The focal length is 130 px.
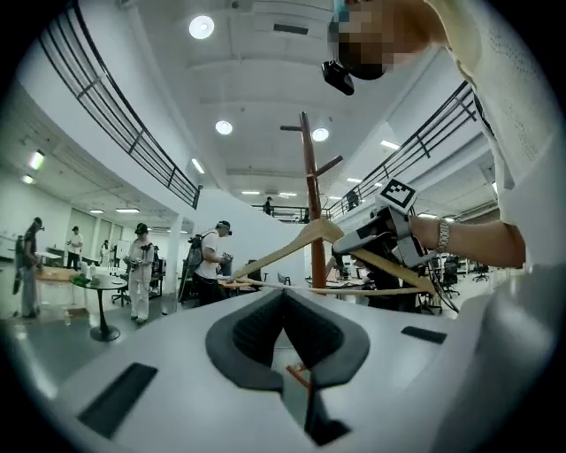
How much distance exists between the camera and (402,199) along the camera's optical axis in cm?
18.5

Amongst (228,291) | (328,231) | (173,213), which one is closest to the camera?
(328,231)

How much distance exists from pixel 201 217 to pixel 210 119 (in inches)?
139.66

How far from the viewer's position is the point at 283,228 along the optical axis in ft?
16.849

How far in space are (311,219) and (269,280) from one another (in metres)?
4.511

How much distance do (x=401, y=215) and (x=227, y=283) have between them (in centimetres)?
259.1

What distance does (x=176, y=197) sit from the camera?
3456 mm

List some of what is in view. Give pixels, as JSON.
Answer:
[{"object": "hanger", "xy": [292, 250]}]

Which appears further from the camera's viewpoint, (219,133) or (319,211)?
(219,133)

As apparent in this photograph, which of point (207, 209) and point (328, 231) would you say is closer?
point (328, 231)

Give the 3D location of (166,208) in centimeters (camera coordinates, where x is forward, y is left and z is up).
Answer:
(309.3, 328.8, 44.9)

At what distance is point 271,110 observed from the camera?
358.8 centimetres

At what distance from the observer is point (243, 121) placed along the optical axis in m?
3.871

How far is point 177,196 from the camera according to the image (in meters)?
3.508

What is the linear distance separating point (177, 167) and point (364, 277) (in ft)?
18.654

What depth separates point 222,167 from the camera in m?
5.728

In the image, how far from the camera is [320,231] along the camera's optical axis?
0.902ft

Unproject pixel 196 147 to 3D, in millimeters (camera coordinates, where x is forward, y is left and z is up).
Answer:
(4408, 3445, 3099)
